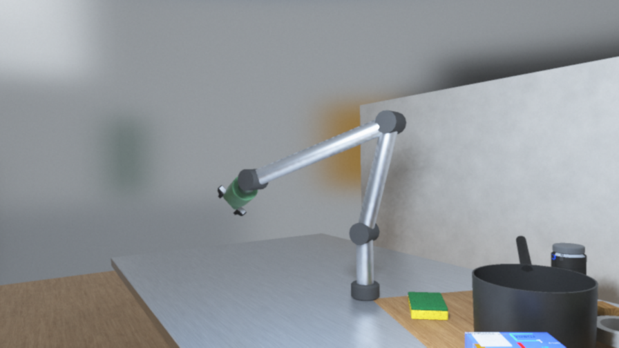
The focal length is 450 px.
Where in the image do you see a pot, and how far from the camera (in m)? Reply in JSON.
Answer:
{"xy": [535, 307], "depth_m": 0.708}

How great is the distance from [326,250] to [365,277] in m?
0.60

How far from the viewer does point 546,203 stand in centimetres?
136.7

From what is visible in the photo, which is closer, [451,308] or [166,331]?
[166,331]

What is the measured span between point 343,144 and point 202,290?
523mm

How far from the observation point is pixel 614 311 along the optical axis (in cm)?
91.1

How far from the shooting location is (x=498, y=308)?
0.74 meters

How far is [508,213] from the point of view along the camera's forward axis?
1.48 m

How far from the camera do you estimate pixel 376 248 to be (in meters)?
1.65

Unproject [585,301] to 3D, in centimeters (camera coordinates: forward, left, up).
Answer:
(70.9, -43.6, -20.1)

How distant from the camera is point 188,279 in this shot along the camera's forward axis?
126.5cm

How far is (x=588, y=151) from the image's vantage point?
1.26 m

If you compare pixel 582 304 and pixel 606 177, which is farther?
pixel 606 177

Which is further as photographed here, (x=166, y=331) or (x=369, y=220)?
(x=369, y=220)

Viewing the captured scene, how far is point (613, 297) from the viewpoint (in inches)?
47.80

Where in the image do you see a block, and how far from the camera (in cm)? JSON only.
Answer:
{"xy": [607, 309], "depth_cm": 90.9}

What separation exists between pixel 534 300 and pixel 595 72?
834mm

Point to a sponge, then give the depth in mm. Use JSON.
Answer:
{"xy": [427, 306], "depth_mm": 922}

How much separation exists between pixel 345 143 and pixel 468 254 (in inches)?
33.71

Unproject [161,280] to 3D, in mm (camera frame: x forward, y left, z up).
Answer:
(1255, 415, -299)
